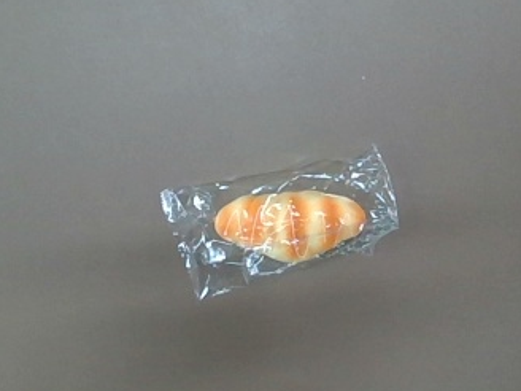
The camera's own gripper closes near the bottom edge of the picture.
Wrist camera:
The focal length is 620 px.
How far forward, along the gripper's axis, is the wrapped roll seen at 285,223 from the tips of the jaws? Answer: 361 mm
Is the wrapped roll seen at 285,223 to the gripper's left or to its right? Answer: right
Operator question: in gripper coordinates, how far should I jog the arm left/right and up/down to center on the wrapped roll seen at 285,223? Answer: 21 mm right / 34 mm down
